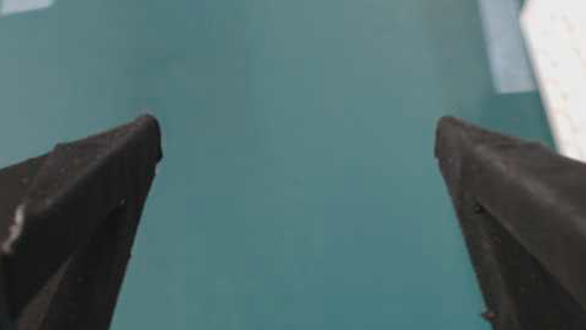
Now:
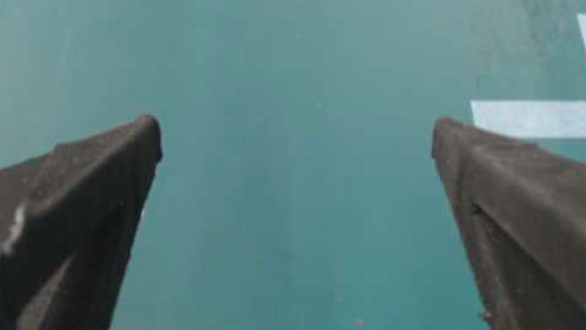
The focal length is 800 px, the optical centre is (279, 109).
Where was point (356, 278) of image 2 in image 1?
out of view
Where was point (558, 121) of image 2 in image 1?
out of view
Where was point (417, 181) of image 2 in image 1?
out of view
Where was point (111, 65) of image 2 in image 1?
out of view
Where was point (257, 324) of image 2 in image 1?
out of view
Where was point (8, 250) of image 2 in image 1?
on the gripper
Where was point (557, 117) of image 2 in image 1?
out of view
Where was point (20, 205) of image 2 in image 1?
on the gripper
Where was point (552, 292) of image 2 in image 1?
on the gripper
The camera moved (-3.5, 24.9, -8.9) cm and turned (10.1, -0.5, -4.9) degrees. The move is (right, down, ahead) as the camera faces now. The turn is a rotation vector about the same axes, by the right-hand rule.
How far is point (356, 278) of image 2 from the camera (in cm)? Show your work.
Same point in image 1: out of view, so can't triangulate
Depth by eye: about 27.8 cm
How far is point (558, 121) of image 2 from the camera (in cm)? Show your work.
Same point in image 1: out of view, so can't triangulate
Depth by eye: about 32.4 cm
